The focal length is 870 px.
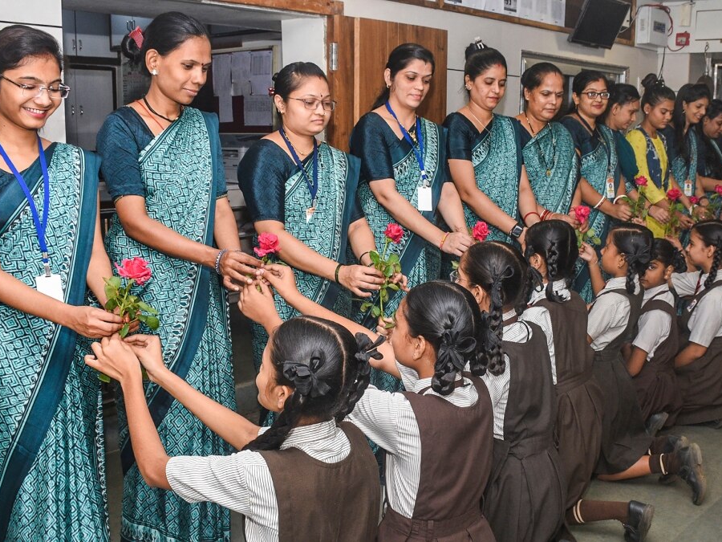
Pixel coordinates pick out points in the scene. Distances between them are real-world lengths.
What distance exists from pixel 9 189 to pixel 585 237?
2632 mm

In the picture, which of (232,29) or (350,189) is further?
(232,29)

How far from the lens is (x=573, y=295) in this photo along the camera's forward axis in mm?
3018

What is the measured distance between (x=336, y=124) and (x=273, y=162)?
4.53 feet

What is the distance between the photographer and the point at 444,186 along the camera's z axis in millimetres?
3587

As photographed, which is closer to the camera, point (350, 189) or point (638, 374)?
point (350, 189)

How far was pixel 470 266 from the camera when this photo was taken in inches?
104

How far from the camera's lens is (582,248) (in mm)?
3762

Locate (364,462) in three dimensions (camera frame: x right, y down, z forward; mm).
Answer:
(8, 413, 1876)

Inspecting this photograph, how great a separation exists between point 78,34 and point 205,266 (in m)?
4.27

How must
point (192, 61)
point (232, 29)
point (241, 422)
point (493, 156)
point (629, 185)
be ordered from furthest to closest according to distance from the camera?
point (232, 29) > point (629, 185) > point (493, 156) > point (192, 61) > point (241, 422)

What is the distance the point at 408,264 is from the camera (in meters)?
3.39

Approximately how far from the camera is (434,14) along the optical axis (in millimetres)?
4704

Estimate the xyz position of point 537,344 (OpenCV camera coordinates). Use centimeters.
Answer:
(53, 22, 256)

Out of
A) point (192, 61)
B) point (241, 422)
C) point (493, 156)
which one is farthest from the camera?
point (493, 156)

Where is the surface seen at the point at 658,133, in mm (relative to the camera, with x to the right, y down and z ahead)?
(1780, -822, 5115)

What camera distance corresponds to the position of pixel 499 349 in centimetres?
228

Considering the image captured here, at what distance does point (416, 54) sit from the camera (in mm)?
3306

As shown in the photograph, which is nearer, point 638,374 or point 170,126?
point 170,126

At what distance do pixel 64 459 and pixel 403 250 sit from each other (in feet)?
4.93

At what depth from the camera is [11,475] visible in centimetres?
233

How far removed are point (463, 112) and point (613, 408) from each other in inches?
56.9

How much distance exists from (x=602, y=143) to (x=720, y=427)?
1562 millimetres
